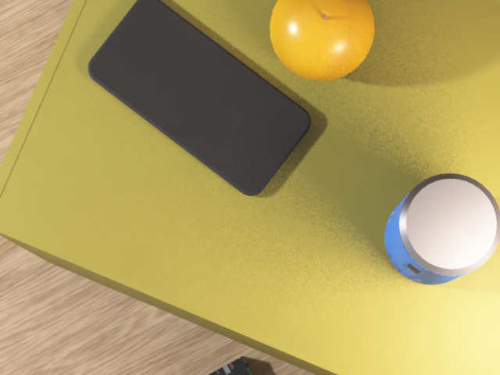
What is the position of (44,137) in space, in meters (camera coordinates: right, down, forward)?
(-0.147, -0.036, 1.202)

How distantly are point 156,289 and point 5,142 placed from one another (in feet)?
1.55

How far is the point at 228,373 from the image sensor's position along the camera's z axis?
1.56 meters

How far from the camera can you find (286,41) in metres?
1.15

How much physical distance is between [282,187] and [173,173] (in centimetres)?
7.9

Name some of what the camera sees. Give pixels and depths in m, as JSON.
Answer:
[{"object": "can", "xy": [443, 229], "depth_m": 1.073}]

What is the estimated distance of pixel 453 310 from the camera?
1189 millimetres

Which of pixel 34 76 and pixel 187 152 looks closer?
pixel 187 152

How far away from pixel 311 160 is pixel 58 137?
181 millimetres

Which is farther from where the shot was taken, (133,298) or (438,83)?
(133,298)

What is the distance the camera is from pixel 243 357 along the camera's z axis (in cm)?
156.5

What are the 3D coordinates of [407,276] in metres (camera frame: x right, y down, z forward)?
(0.111, 0.063, 1.180)

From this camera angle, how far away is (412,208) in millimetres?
1074

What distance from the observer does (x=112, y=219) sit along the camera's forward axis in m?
1.20

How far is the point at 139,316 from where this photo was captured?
1.60 meters

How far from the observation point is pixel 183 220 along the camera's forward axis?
1196mm

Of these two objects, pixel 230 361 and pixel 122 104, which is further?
pixel 230 361

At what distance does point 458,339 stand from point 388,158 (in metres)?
0.14
